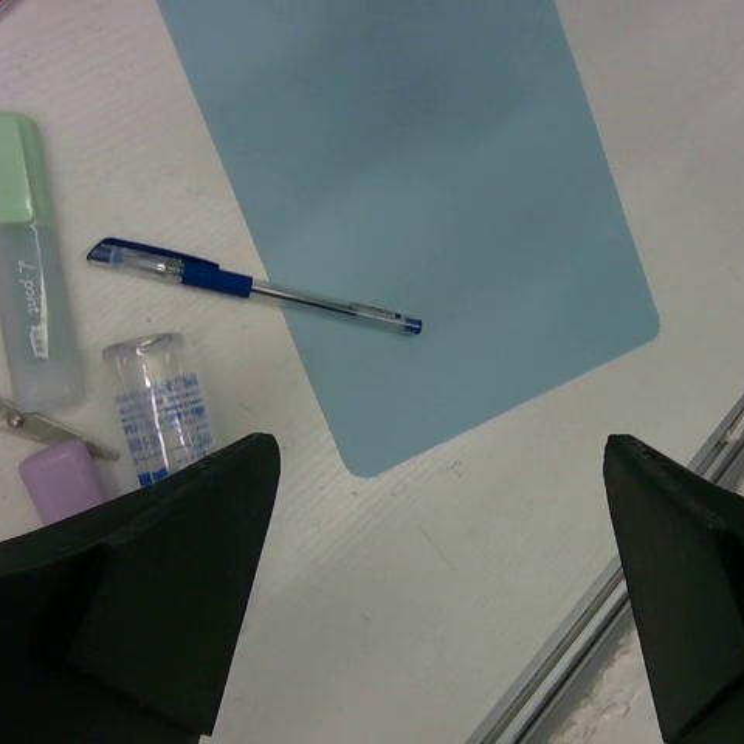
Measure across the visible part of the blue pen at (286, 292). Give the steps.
Real size ≈ 14.8 cm
Endpoints: (92, 248), (421, 323)
Size in the image = sqrt((421 - 92)^2 + (323 - 248)^2) = 337 px
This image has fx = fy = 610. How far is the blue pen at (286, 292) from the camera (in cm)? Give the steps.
Distance = focal length * real size / size in the image = 610 * 14.8 / 337 = 26.8 cm
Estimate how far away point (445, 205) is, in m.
0.323
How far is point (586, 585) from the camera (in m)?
0.357
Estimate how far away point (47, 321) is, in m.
0.239
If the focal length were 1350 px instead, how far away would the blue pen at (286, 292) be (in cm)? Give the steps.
Distance = focal length * real size / size in the image = 1350 * 14.8 / 337 = 59.3 cm
